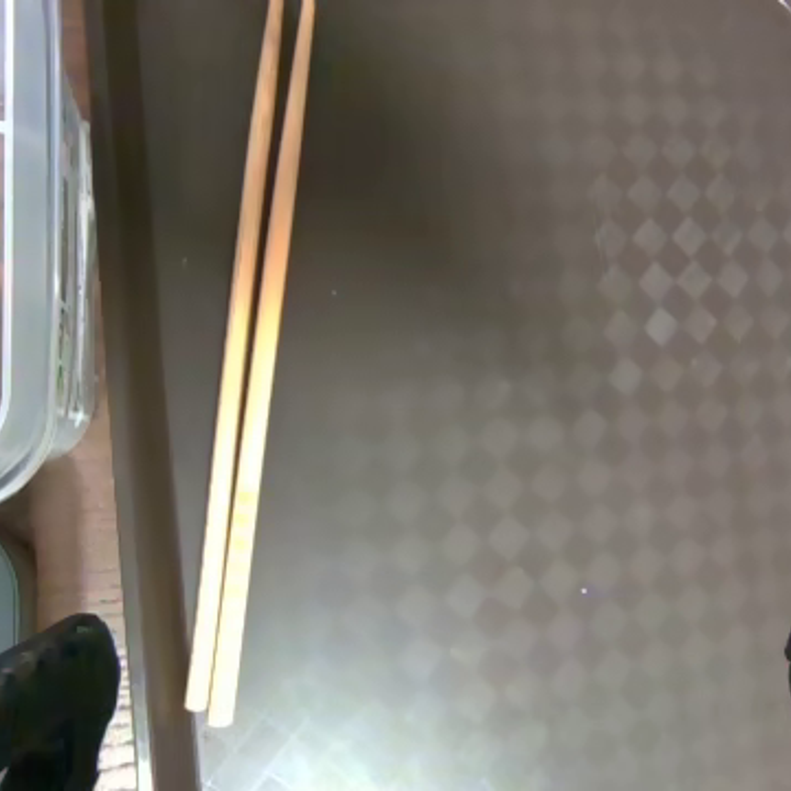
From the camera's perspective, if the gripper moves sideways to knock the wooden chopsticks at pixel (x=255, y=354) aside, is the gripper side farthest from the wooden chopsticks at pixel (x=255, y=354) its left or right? Right.
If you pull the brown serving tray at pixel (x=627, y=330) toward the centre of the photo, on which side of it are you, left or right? Left.
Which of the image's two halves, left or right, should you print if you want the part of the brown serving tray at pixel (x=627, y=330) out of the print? Left.
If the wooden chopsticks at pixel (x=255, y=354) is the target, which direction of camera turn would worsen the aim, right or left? Right.
